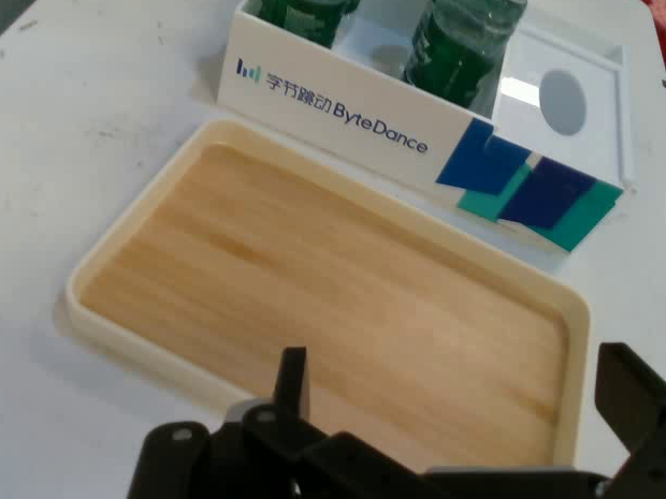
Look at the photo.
> Of pixel 646,69 and pixel 18,56, is the latter farther from the camera? True or false?
false
> Pixel 358,197 — depth? Say it as you would aloud.
four hundred seventy-four millimetres
> which one is more distant pixel 422,448 or pixel 288,206
pixel 288,206
> Report the point-to-point distance between pixel 422,448 and pixel 395,355. Say it as you would aloud.
fifty-eight millimetres
> Tell me the distance between the camera and pixel 199,196. Say it as you would aloud.
four hundred thirty-nine millimetres
> depth from camera for pixel 395,355
Say it as you would aloud.
four hundred three millimetres
> Determine the distance from pixel 288,206 to pixel 18,56. Say it as you would aloud.
two hundred twenty-six millimetres
